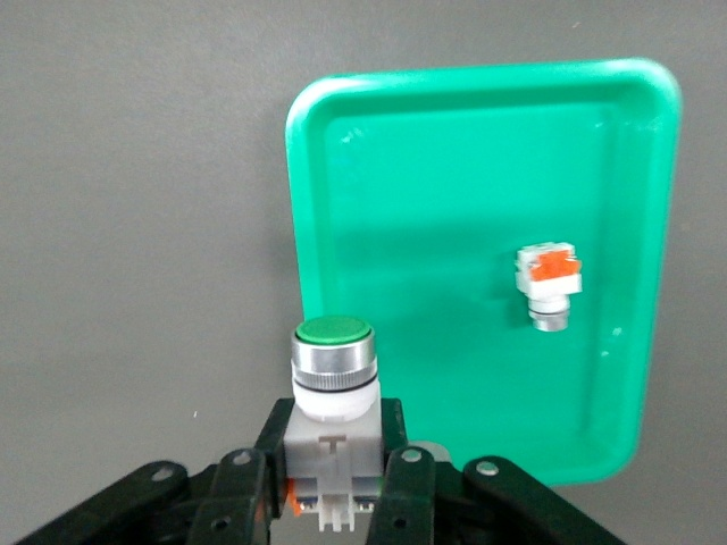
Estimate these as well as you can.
### distance camera the point at (502, 23)
Answer in a sentence.
The point at (502, 23) has a depth from the camera of 298 mm.

### checking depth order, the point at (230, 186) or the green cap @ (334, 330) nearer the camera? Answer in a sentence.
Between the point at (230, 186) and the green cap @ (334, 330), the one that comes first in depth is the green cap @ (334, 330).

### please estimate depth for the point at (514, 162)
Answer in a sentence.
Measured from the camera, the point at (514, 162) is 322 mm away.

### how far between the point at (514, 162) and the green cap @ (334, 330)
Answer in a sentence.
The point at (514, 162) and the green cap @ (334, 330) sit about 234 mm from each other.

### depth from camera for the point at (707, 474)
Answer in a sentence.
The point at (707, 474) lies at roughly 412 mm from the camera.

